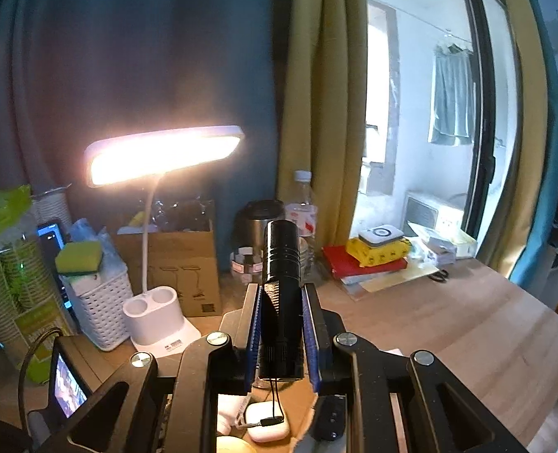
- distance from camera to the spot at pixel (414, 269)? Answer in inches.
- 20.7 in.
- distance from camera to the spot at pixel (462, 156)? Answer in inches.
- 62.9 in.
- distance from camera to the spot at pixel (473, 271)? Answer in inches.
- 19.9 in.
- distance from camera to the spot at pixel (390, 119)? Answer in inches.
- 81.7 in.
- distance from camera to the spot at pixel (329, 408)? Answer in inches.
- 9.4 in.
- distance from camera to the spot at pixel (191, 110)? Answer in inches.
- 15.4 in.
